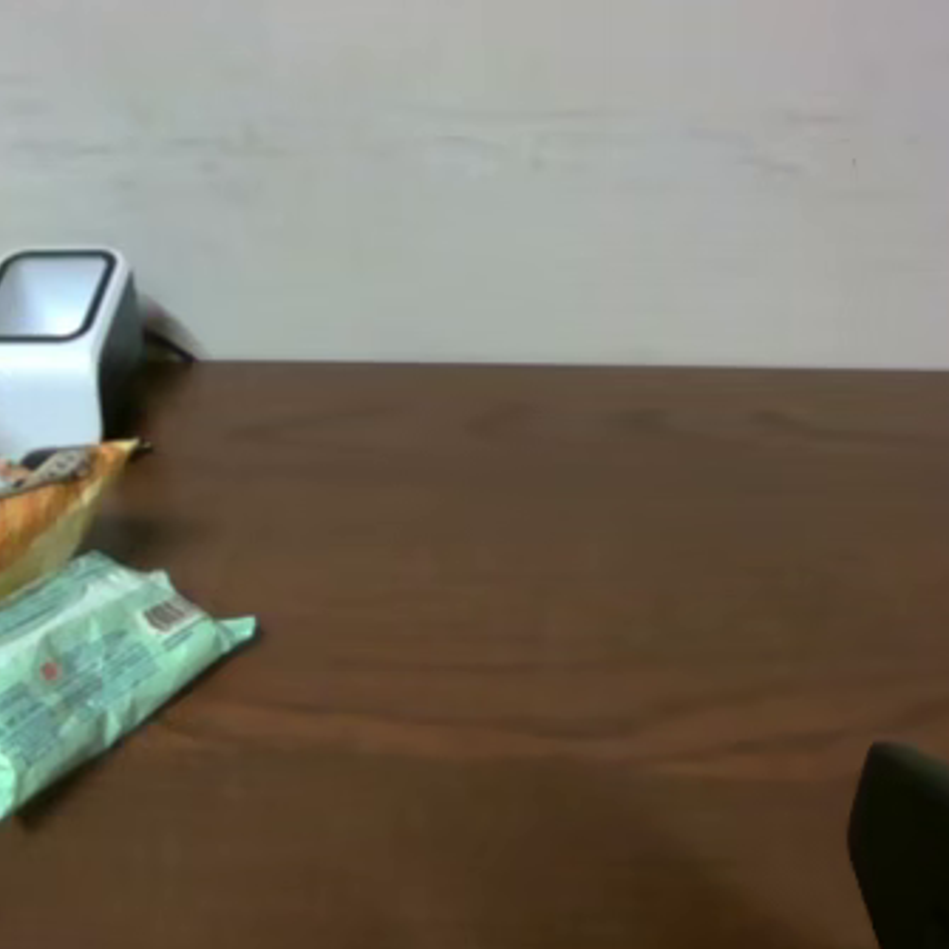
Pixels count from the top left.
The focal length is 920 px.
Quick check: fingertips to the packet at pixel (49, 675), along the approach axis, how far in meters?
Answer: 0.184
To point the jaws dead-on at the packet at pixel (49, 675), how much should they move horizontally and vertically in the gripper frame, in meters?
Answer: 0.108 to the left, 0.109 down
